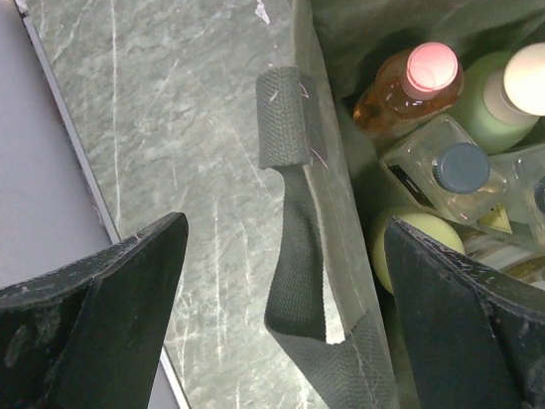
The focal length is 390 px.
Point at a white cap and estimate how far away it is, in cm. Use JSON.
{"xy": [541, 83], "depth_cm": 25.1}
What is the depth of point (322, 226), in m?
0.168
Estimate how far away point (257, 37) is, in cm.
46.4
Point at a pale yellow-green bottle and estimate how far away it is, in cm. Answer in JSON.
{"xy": [510, 90], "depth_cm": 25.5}
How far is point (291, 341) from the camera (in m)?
0.177
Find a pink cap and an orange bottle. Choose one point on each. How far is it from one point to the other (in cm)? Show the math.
Pink cap: at (433, 62), depth: about 24.0 cm
Orange bottle: at (418, 83), depth: about 24.4 cm
Difference across the image: about 1.5 cm
Depth difference = 24.4 - 24.0 = 0.4 cm
Total distance = sqrt(difference across the image^2 + depth difference^2) = sqrt(1.5^2 + 0.4^2) = 1.6 cm
